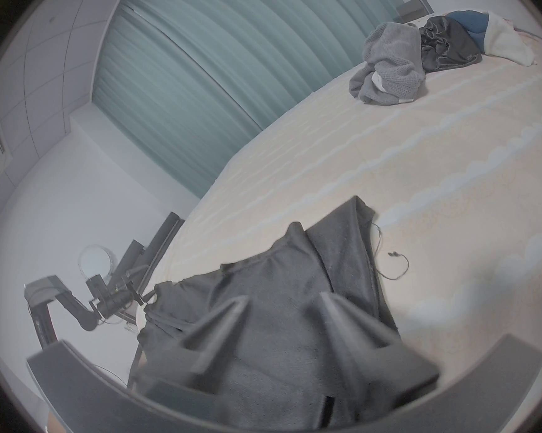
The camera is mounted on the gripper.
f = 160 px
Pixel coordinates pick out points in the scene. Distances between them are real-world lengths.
<question>Pixel column 281, row 318 to pixel column 191, row 145, how far? Reply in plain English.</question>
<answer>My estimate is 212.0 cm.</answer>
<question>Tell me the distance between the camera and pixel column 401, row 192. Reply in plain English.</question>
<answer>Its depth is about 11.1 cm.</answer>
<question>camera to pixel column 172, row 157 longer than camera to pixel column 397, row 173? Yes or no?</question>
<answer>yes</answer>
<question>I'd like the distance from the camera to pixel column 257, row 242. Reply in plain English.</question>
<answer>22.4 cm.</answer>
<question>What depth would a depth sensor at the camera report for pixel column 191, row 145? Reply in plain English.</question>
<answer>About 175.0 cm.</answer>
<question>What's the range from the camera to pixel column 310, row 143? Reply in plain English.</question>
<answer>Its depth is about 31.3 cm.</answer>
<question>how far away is pixel column 281, row 318 from the camera in this shot
Reply in plain English.</question>
<answer>11.7 cm.</answer>
